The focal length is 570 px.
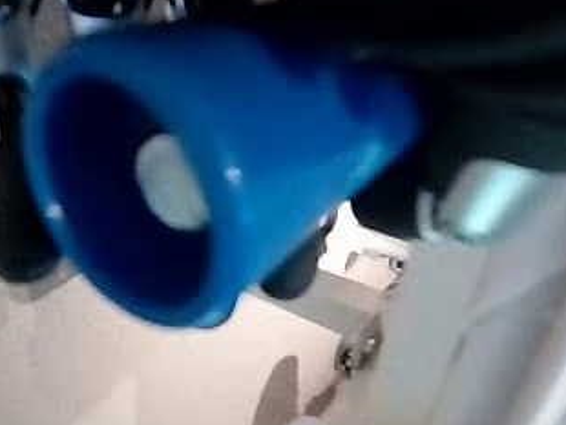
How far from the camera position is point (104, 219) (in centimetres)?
7.9

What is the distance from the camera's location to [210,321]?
0.243 ft

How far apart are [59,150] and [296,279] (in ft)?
0.199

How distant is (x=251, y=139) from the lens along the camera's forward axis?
0.067 m

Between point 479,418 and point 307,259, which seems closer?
point 307,259

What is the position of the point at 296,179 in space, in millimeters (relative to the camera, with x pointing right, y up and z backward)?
(1, 4, -70)

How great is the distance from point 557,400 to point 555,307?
48 millimetres

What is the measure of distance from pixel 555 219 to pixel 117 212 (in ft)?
0.793

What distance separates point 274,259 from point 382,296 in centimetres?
46.9

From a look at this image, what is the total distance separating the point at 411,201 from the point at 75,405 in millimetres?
785

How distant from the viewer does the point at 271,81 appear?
0.235 ft

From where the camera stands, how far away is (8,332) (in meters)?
0.634

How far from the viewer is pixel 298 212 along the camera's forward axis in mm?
71

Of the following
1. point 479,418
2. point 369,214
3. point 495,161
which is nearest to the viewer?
point 495,161

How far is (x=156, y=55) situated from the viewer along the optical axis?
68mm

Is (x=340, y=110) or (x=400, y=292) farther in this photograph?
(x=400, y=292)

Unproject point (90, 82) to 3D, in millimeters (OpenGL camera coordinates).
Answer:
(-23, 16, -71)

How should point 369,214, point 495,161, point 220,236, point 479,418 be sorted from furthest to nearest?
point 479,418 → point 369,214 → point 495,161 → point 220,236

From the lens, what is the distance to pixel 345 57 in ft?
0.258

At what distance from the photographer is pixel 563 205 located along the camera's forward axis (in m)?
0.275

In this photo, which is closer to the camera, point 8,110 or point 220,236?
point 220,236

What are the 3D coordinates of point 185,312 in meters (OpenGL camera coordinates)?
(-0.013, -0.013, -0.074)
